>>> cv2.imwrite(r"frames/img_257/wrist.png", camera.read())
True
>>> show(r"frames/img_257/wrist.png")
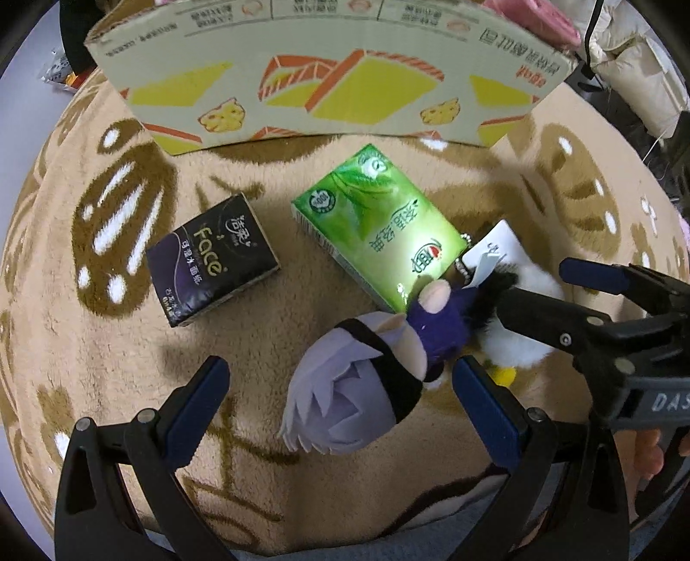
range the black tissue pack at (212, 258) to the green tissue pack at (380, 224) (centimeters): 8.0
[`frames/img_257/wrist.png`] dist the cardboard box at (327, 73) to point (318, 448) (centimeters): 16.6
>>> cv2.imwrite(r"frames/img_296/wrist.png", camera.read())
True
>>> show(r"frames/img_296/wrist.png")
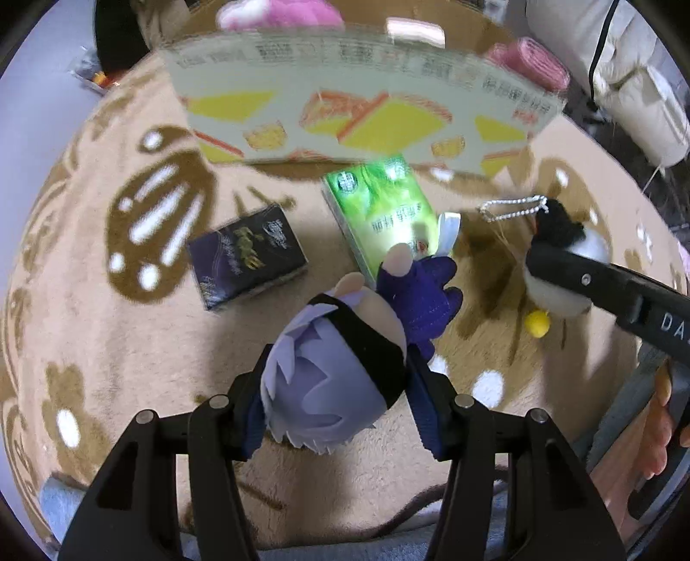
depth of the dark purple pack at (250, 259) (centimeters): 14.2
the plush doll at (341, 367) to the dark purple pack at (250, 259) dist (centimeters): 8.9
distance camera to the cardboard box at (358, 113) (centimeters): 15.1
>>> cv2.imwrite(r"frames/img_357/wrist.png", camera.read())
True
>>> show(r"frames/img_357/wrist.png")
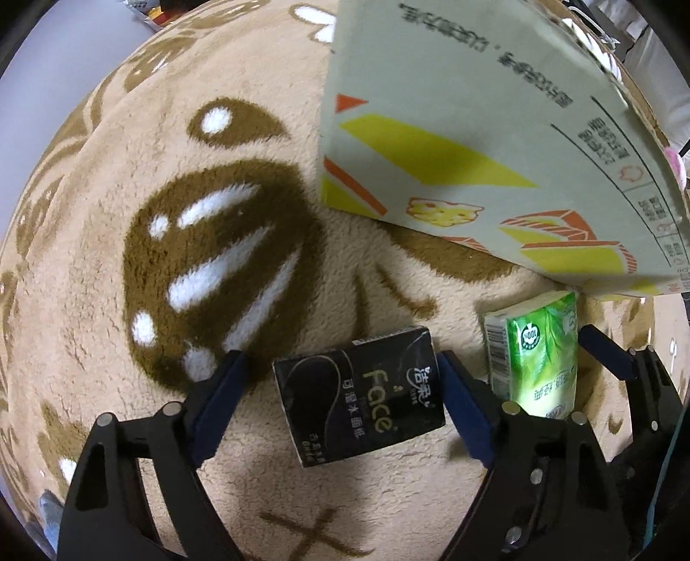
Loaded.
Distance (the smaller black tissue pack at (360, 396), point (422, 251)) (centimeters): 7.5
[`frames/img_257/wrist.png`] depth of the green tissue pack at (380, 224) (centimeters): 11.6
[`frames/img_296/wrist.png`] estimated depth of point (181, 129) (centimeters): 17.9
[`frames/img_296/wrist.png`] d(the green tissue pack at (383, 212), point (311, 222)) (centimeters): 5.2
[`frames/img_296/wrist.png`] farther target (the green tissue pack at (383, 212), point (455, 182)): point (455, 182)
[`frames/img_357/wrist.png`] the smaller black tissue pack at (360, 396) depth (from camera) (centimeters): 9.3
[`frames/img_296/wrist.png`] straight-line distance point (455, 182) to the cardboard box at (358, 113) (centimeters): 9.9
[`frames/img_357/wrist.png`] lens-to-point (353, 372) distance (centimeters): 9.5
